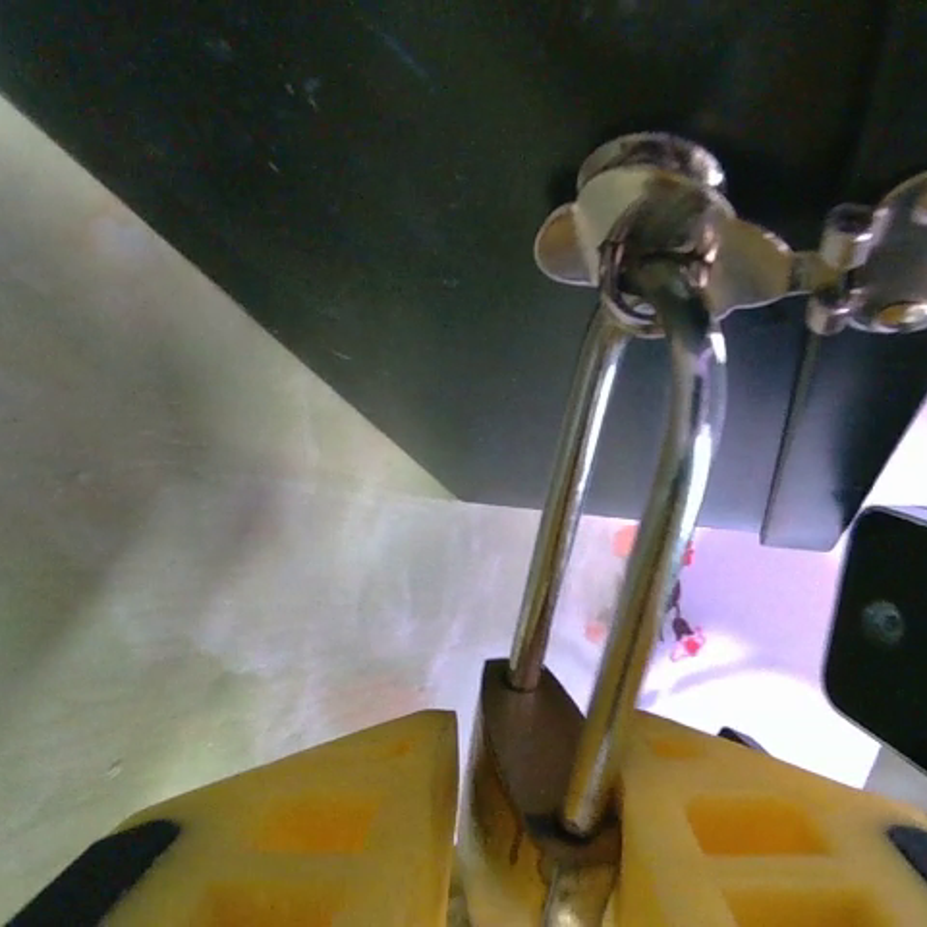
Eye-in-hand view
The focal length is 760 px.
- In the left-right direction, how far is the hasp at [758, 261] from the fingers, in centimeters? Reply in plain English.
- Something like 1.7 centimeters right.
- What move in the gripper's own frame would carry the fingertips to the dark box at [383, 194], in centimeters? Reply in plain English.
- 1.2 centimeters left, 6.1 centimeters up and 0.1 centimeters back to reach the dark box at [383, 194].
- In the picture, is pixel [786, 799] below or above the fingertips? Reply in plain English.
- Pixel [786, 799] appears below the fingertips in the picture.
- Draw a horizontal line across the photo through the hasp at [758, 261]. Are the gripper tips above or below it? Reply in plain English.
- The gripper tips appear below the hasp at [758, 261] in the photo.
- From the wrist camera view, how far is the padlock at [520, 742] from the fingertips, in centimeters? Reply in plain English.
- That's about 1.6 centimeters.
